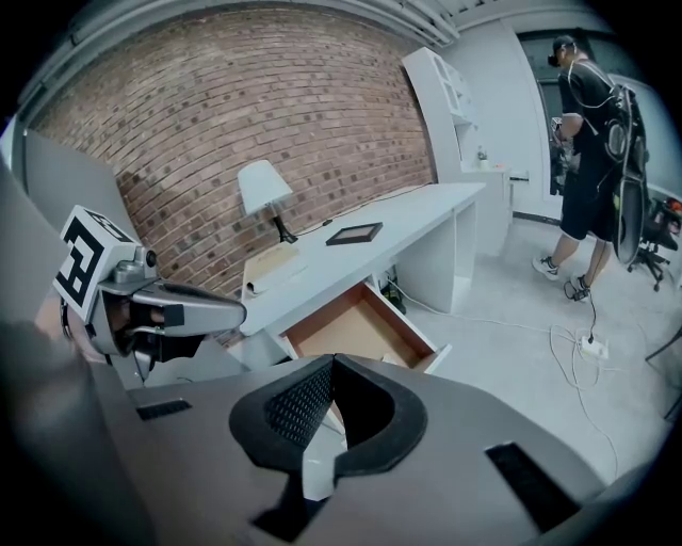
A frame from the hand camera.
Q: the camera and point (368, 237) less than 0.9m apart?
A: Yes
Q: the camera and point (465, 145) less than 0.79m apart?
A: No
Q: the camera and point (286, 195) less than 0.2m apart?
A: No
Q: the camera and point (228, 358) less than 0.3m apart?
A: No
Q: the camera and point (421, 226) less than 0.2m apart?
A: No
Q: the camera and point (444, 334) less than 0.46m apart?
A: No
